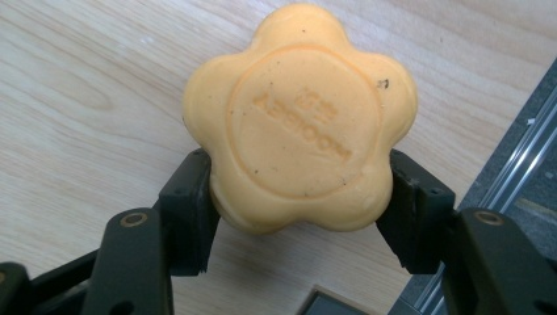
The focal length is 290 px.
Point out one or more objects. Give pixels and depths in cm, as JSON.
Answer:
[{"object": "orange flower-shaped soap bar", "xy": [302, 121], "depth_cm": 6.6}]

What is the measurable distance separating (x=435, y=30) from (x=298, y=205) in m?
0.09

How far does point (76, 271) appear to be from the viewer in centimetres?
6.3

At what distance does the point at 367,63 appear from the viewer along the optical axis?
6.9 cm

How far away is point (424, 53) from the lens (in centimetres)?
11.0

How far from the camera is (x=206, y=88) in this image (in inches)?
2.68

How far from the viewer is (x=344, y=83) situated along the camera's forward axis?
0.07 metres

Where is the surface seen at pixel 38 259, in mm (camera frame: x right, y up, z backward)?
(-105, -45, -124)

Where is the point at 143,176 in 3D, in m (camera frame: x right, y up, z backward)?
(-0.055, -0.008, -0.118)

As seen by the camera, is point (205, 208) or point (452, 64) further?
point (452, 64)

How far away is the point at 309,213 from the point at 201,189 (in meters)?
0.03

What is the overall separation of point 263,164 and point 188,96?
1.00 inches

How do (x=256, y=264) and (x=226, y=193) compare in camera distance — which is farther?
(x=256, y=264)

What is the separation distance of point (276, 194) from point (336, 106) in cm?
2.5

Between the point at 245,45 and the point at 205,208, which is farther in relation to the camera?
the point at 245,45

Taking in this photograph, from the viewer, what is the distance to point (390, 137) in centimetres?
7.1

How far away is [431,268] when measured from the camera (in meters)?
0.08

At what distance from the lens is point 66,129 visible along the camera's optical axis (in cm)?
11.2
